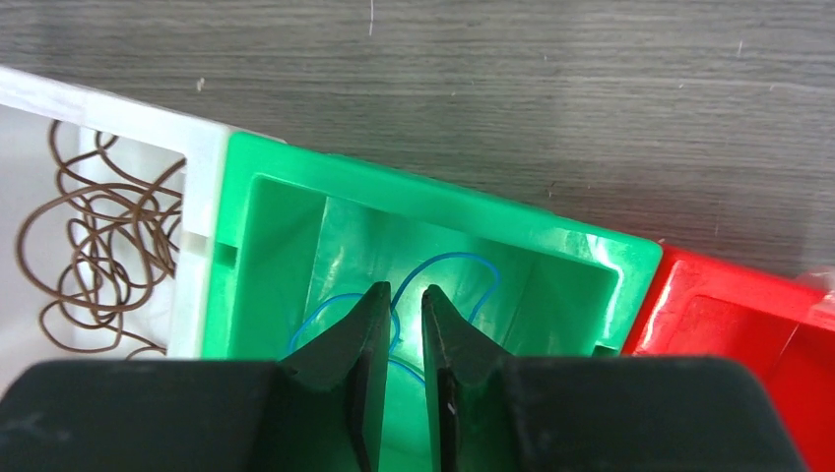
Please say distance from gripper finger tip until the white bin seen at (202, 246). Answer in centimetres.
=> 6.6 cm.
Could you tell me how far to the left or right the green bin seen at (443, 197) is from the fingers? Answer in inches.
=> Right by 0.4 in.
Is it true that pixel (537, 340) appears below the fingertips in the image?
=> Yes.
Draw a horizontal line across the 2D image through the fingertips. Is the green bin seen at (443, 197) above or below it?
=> Above.
